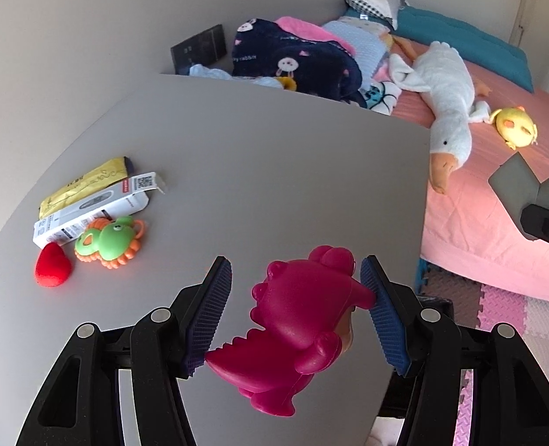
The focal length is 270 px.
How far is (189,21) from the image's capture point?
431 millimetres

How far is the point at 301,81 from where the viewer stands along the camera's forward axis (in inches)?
19.09

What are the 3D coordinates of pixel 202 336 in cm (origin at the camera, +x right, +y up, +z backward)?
(-2.5, -3.8, -8.3)

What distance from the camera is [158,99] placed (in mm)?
374

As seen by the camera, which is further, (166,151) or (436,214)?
(436,214)

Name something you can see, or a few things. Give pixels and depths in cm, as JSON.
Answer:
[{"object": "grey table", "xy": [261, 168], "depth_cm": 27.3}, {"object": "pink bed", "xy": [504, 250], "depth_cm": 68.2}, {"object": "magenta dinosaur toy", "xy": [296, 330], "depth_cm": 8.0}]

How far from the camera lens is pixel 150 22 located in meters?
0.353

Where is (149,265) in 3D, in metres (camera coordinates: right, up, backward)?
(-0.109, -0.038, -0.216)

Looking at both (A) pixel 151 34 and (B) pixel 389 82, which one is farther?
(B) pixel 389 82

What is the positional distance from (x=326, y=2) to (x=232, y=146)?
4.236 ft

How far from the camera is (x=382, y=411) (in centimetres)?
54.6

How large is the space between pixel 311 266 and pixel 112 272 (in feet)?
0.664

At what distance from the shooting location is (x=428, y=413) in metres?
0.040

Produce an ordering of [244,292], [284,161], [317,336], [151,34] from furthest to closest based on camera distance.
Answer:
[151,34] → [284,161] → [244,292] → [317,336]

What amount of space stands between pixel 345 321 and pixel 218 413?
136mm

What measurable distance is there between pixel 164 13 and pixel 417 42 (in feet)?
5.233

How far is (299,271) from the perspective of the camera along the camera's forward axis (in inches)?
3.64

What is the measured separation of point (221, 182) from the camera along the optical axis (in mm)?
265
